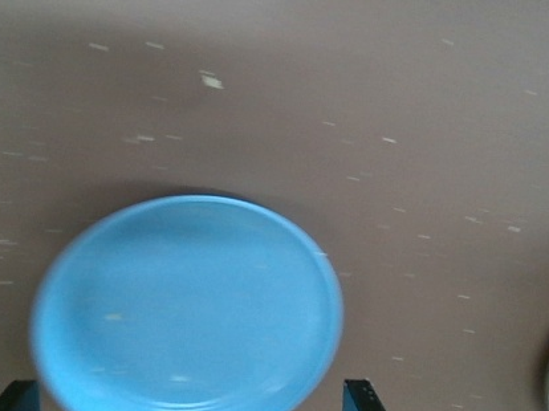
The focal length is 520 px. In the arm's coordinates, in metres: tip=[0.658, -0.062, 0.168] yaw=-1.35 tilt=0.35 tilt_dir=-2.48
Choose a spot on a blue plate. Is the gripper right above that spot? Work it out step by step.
Blue plate: pixel (190, 318)
Where the gripper would land: (166, 198)
Gap right in the image: about 0.010 m
Gap up in the image: about -0.097 m
Image right, in the arm's axes = (cos(yaw), sin(yaw)) = (cos(-1.35), sin(-1.35)) = (0.219, -0.976)
Image up, in the arm's axes = (-sin(yaw), cos(yaw)) = (0.976, 0.219)
Move = gap right * image right + gap up * image up = 0.010 * (0.219, -0.976) + (-0.097) * (0.976, 0.219) = (-0.092, -0.031) m
New position = tip + move = (0.658, -0.062) + (-0.092, -0.031) = (0.566, -0.093) m
Distance to move = sqrt((-0.092)^2 + (-0.031)^2) = 0.097 m
Lined up (within 0.02 m)? 0.097 >= 0.02, so no
